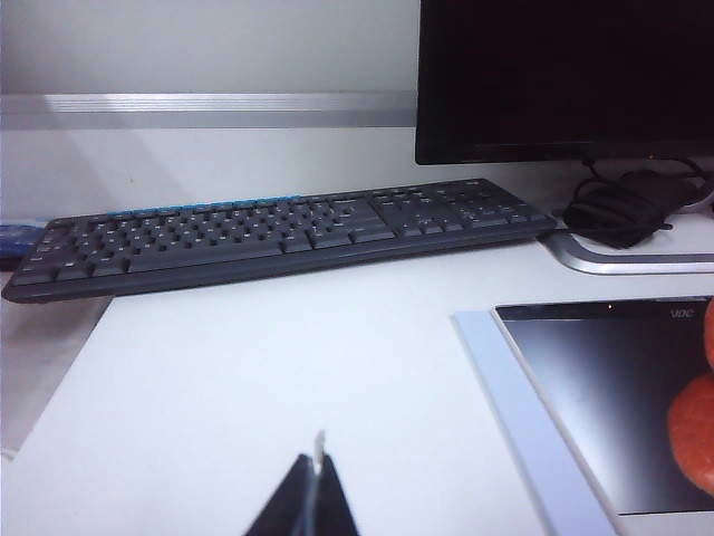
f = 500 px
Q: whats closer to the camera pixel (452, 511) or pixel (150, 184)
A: Pixel (452, 511)
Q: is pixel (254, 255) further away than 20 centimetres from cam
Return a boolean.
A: True
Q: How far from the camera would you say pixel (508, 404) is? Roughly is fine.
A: 28 centimetres
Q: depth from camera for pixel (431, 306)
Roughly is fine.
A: 37 centimetres
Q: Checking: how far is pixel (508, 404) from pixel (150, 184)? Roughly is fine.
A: 44 centimetres
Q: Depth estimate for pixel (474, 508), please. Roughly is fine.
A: 22 centimetres
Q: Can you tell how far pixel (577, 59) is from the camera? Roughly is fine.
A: 38 centimetres
